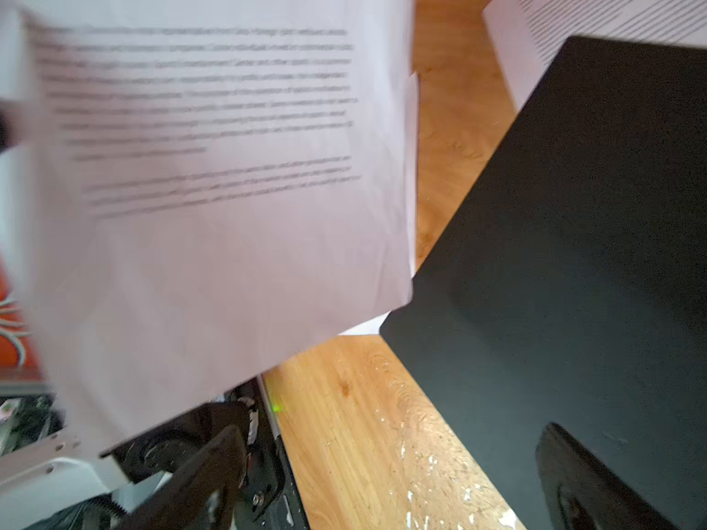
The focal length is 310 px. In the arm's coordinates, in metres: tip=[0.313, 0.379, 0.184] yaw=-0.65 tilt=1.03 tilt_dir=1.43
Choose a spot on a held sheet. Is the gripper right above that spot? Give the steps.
Held sheet: pixel (225, 190)
Going straight down, the gripper lands at: (538, 414)
Error right in the image ≈ -0.070 m
Error up in the image ≈ 0.096 m
Image right, in the arm's axes = (cos(yaw), sin(yaw)) = (cos(-0.65), sin(-0.65)) = (0.796, -0.605)
Image up, in the arm's axes = (-sin(yaw), cos(yaw)) = (0.605, 0.796)
Move = error right × image right + error up × image up = -0.070 × (0.796, -0.605) + 0.096 × (0.605, 0.796) = (0.002, 0.119) m
New position = tip + move = (0.313, 0.379) + (0.002, 0.119) = (0.315, 0.498) m
Distance to move = √(0.002² + 0.119²) = 0.119 m
Lined up (within 0.02 m)? 0.119 ≥ 0.02, so no
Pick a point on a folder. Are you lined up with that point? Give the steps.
Folder: pixel (629, 237)
Going straight down, the gripper lands at: (538, 414)
Error right in the image ≈ 0.076 m
Error up in the image ≈ 0.103 m
Image right, in the arm's axes = (cos(yaw), sin(yaw)) = (cos(-0.65), sin(-0.65)) = (0.796, -0.605)
Image up, in the arm's axes = (-sin(yaw), cos(yaw)) = (0.605, 0.796)
Move = error right × image right + error up × image up = 0.076 × (0.796, -0.605) + 0.103 × (0.605, 0.796) = (0.123, 0.036) m
New position = tip + move = (0.313, 0.379) + (0.123, 0.036) = (0.436, 0.415) m
Distance to move = √(0.123² + 0.036²) = 0.128 m
Lined up (within 0.02 m)? 0.128 ≥ 0.02, so no
